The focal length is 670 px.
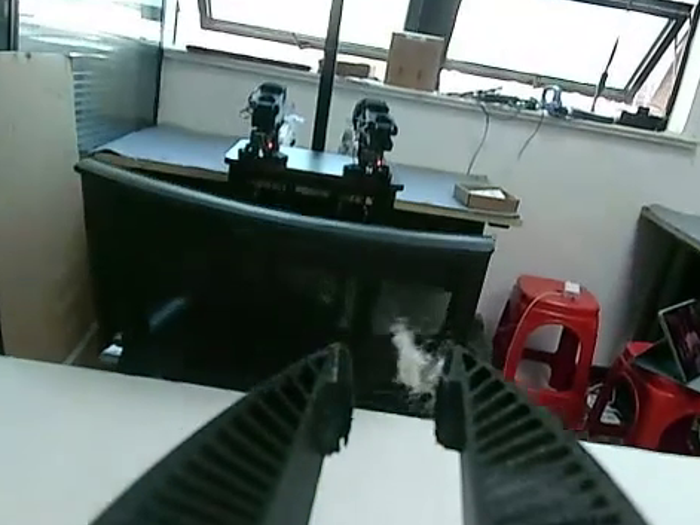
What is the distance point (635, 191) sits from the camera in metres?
2.46

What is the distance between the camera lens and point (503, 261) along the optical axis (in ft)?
8.41

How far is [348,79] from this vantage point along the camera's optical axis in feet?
7.86

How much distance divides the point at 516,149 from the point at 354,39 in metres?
0.71

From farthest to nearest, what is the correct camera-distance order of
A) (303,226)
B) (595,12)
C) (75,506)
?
(595,12) > (303,226) > (75,506)

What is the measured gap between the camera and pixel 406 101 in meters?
2.40

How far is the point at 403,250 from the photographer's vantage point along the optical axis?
0.76m

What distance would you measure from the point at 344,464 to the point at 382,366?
0.890 feet

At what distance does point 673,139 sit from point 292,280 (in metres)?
2.07

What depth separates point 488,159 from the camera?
2441 mm

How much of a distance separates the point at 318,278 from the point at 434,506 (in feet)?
1.07

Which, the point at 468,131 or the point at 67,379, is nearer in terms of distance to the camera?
the point at 67,379

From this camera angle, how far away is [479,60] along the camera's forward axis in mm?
2457

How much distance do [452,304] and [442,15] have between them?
73.87 inches

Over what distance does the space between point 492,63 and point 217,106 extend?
3.323 ft

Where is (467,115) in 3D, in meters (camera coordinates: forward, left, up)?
(2.403, -0.424, 0.532)

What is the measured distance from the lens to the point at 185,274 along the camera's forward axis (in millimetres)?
815

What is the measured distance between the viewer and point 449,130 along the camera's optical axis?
241.9 cm

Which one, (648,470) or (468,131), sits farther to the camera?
(468,131)

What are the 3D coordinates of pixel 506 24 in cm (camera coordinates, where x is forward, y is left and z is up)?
(240.8, -56.5, 86.2)

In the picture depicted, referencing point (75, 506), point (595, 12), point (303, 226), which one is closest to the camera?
point (75, 506)

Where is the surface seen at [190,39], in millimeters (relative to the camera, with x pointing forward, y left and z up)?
(2478, 575, 809)

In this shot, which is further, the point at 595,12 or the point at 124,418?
the point at 595,12
